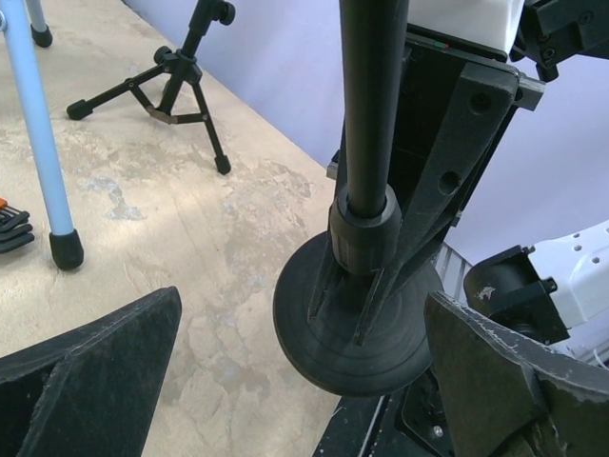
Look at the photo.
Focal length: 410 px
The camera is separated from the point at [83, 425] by 9 centimeters.
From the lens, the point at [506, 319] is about 34 centimeters away.
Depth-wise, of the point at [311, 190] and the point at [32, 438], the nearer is the point at [32, 438].
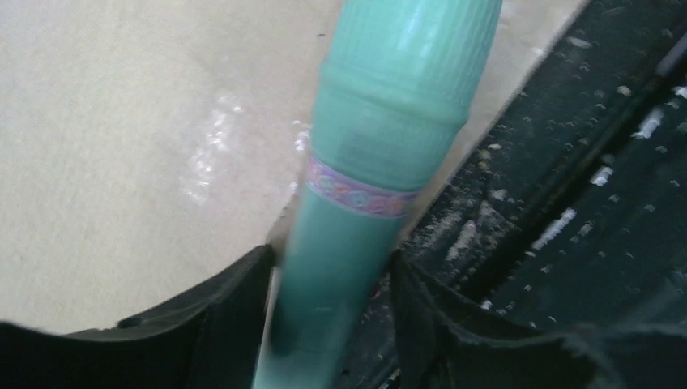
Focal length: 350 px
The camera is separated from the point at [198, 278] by 16 centimeters.
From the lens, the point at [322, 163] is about 11 centimeters away.
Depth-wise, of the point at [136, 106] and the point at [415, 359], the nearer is the point at [415, 359].
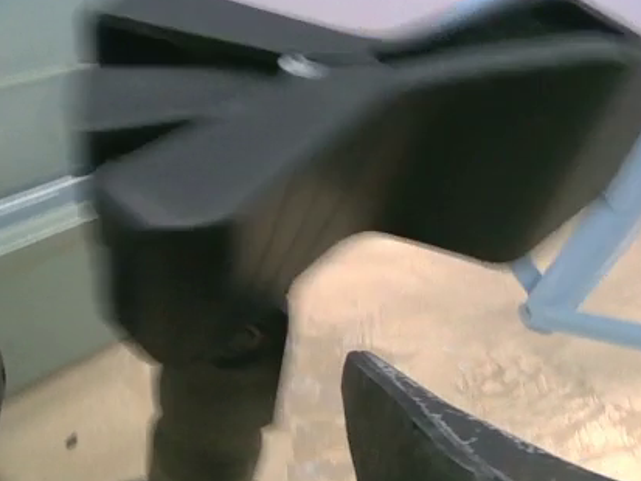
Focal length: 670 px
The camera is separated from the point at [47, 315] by 25 centimeters.
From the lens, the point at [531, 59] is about 8 centimeters away.
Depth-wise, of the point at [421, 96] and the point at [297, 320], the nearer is the point at [421, 96].
